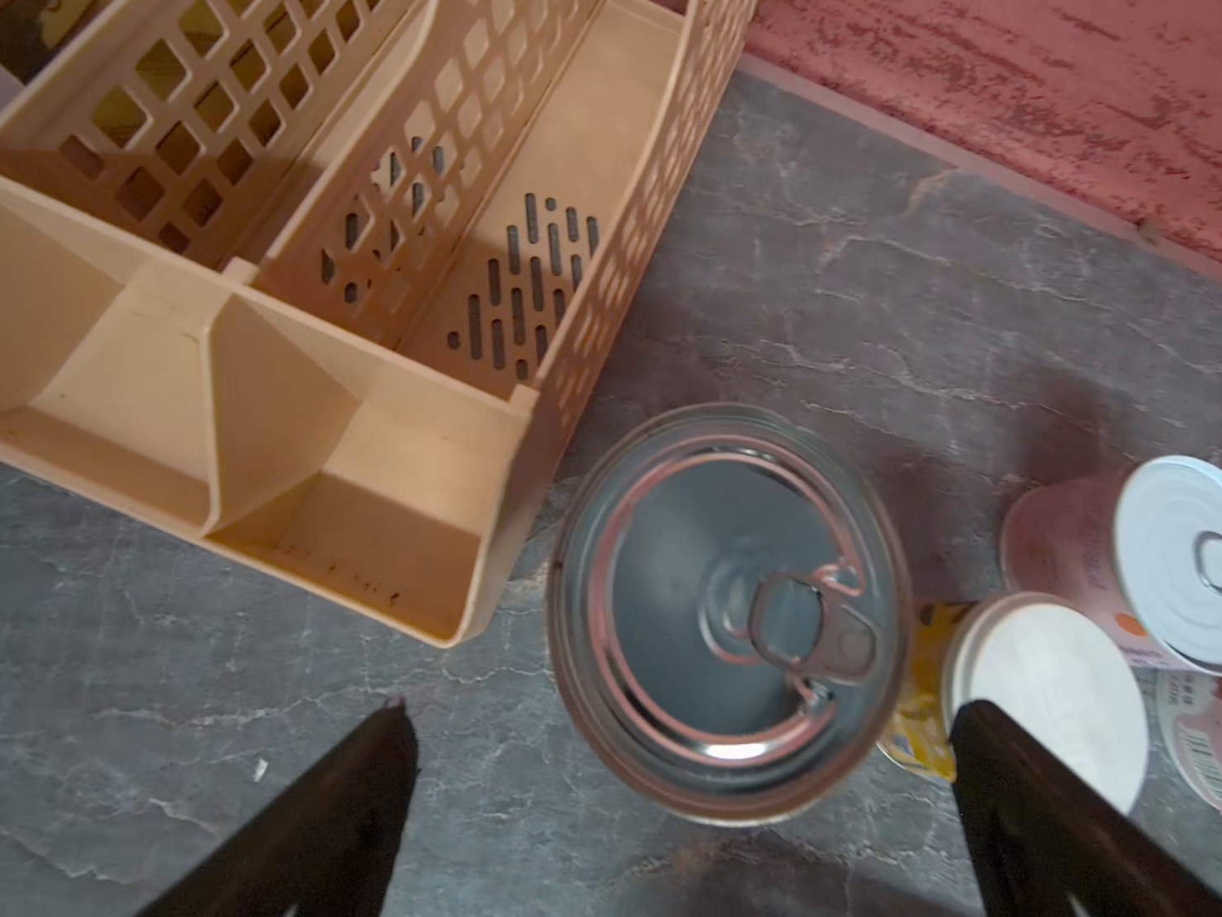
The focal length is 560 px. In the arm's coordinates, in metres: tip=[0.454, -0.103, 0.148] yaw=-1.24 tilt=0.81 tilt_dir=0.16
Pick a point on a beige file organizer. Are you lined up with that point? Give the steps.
Beige file organizer: at (320, 403)
Going straight down, the gripper lands at: (659, 706)
Gap right in the image ≈ -0.112 m
Gap up in the image ≈ 0.085 m
Image right, in the arm's axes = (cos(yaw), sin(yaw)) = (cos(-1.24), sin(-1.24)) = (0.325, -0.946)
Image up, in the arm's axes = (-sin(yaw), cos(yaw)) = (0.946, 0.325)
Move = gap right × image right + gap up × image up = -0.112 × (0.325, -0.946) + 0.085 × (0.946, 0.325) = (0.044, 0.134) m
Goal = tip + move = (0.454, -0.103) + (0.044, 0.134) = (0.498, 0.031) m
Length of the move = √(0.044² + 0.134²) = 0.141 m
Lined up (within 0.02 m)? 0.141 ≥ 0.02, so no
